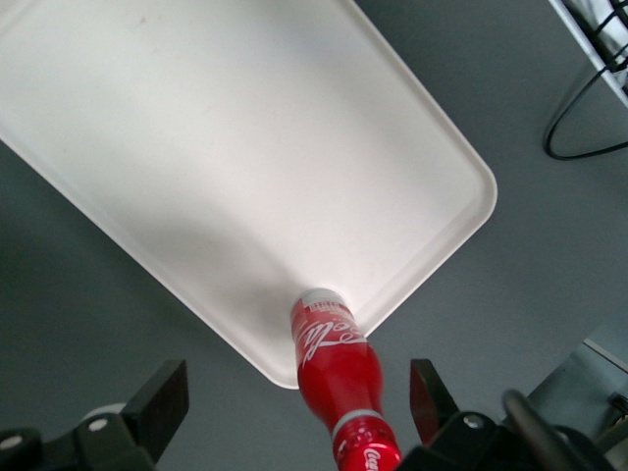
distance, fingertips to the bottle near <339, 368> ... 5.4 centimetres
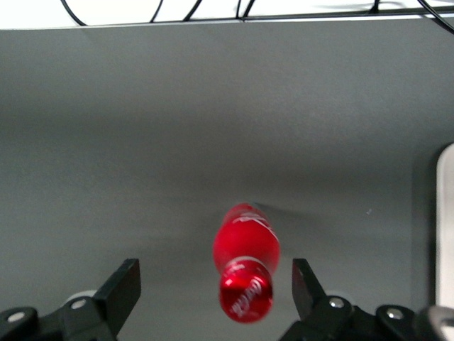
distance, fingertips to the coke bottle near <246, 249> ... 2.1 centimetres
